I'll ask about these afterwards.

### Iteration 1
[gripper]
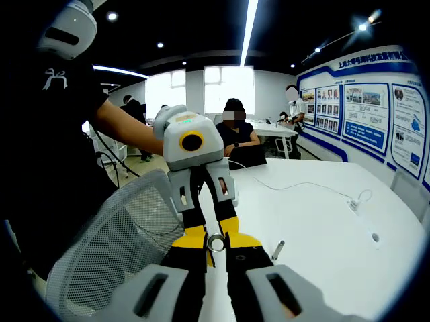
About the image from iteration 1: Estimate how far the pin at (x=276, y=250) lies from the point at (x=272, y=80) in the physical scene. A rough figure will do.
about 5.0 metres

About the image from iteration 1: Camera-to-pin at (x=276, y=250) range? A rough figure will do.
about 0.2 metres


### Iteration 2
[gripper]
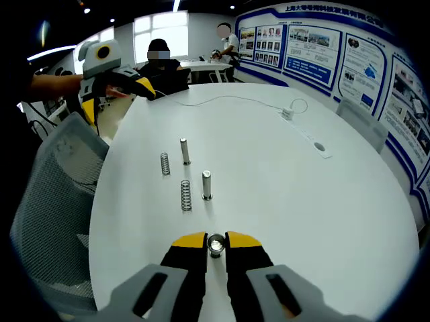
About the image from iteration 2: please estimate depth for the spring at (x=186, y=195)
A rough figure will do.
about 0.2 metres


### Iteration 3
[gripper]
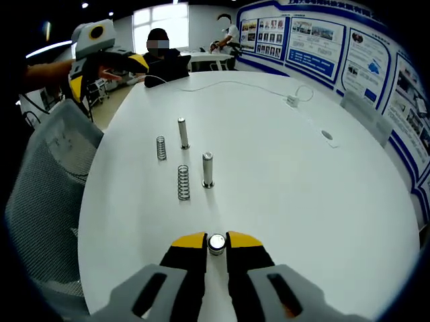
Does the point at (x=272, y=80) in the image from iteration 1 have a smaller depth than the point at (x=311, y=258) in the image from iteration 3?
nope


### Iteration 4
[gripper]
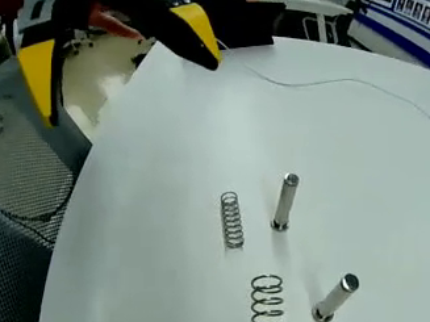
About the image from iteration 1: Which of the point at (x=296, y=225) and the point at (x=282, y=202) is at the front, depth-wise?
the point at (x=296, y=225)

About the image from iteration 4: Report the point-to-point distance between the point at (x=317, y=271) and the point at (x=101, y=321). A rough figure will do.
about 0.2 metres

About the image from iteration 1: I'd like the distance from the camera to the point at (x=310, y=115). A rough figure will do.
about 3.1 metres

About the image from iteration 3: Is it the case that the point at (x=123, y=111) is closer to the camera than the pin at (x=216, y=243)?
nope

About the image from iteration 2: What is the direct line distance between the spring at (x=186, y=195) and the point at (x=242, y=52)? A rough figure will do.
about 4.6 metres

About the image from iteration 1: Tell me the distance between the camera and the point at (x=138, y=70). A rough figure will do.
about 3.6 metres

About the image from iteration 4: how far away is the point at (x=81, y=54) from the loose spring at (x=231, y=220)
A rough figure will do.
about 4.0 metres

